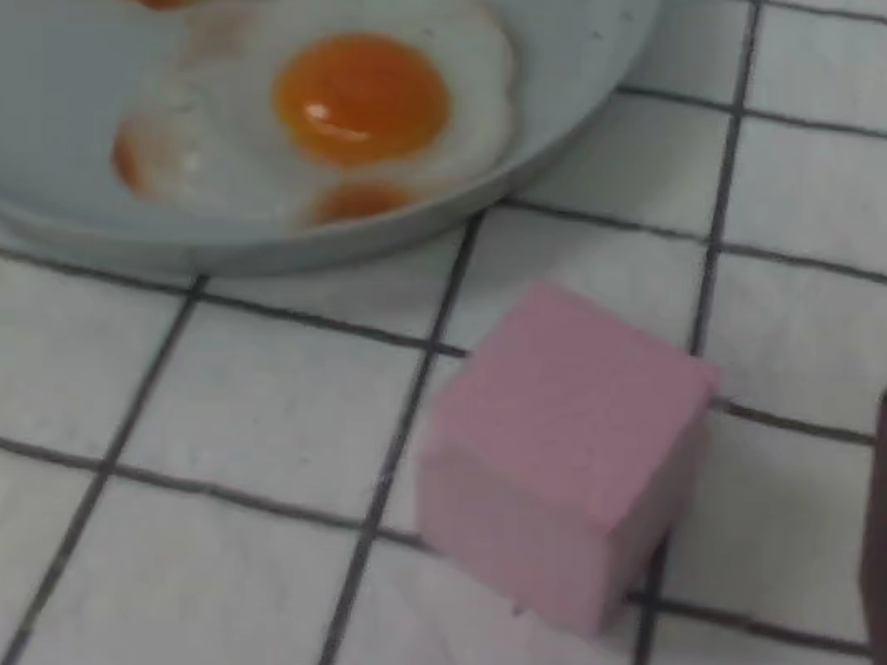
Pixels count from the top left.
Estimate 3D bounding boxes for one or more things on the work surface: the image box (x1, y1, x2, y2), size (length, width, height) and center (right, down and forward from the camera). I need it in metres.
1. pink cube: [417, 283, 717, 637], [0.037, 0.036, 0.034], [0.020, 0.023, 0.248] m

